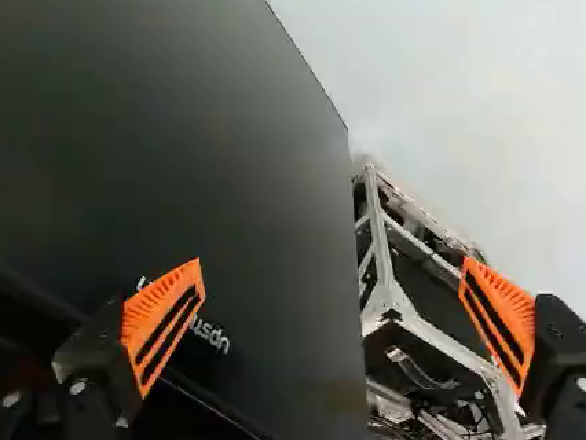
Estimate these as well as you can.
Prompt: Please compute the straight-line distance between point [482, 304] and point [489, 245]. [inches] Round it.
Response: Looks like 41 inches.

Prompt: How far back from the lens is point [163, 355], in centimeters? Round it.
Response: Somewhere near 15 centimeters.

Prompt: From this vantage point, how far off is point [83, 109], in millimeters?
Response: Approximately 204 millimeters.

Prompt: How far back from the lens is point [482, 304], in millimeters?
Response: Around 148 millimeters.

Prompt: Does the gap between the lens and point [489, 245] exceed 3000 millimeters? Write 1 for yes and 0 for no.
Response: 0

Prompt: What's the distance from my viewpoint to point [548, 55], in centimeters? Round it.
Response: 69 centimeters.

